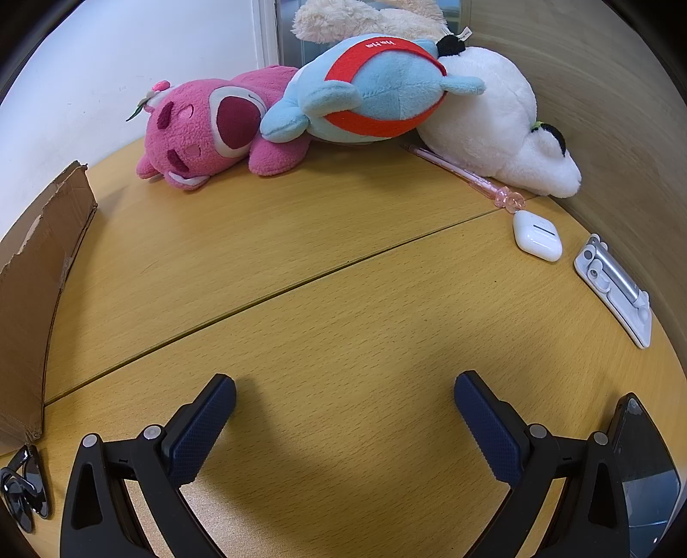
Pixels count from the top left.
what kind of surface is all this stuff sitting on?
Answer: a light wood-look tabletop
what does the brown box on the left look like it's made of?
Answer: cardboard
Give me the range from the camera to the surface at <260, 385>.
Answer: That's 11.0 centimetres.
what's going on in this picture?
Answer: two dark gripper fingers reach over a wooden table with some plush toys piled at the back, plus a pink pen, a small white case, a folding stand and a cardboard box around the edges.
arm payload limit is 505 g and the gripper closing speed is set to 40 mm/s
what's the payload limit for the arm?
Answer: 505 g
